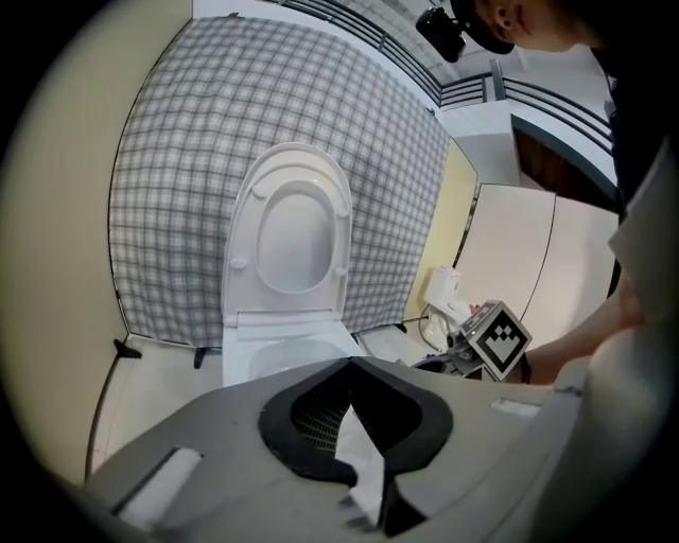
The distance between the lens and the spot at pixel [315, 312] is 0.52 m.
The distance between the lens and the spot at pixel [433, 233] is 1.19 m.
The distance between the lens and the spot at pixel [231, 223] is 0.34 m.
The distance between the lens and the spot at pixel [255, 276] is 0.39 m.
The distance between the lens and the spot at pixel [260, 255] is 0.43 m.
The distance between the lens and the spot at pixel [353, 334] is 1.13 m.
